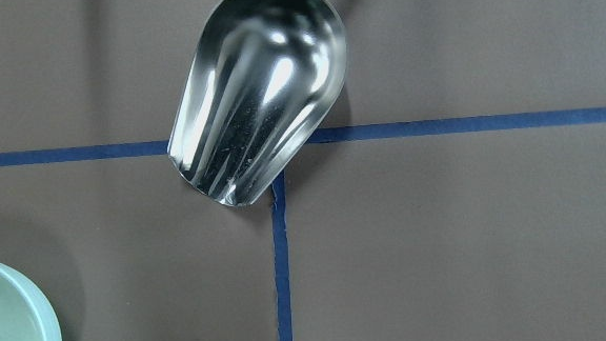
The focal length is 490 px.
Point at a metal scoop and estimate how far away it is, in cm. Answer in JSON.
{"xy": [258, 86], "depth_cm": 31.9}
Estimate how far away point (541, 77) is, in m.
0.324
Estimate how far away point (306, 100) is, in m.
0.315
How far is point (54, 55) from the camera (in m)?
0.365
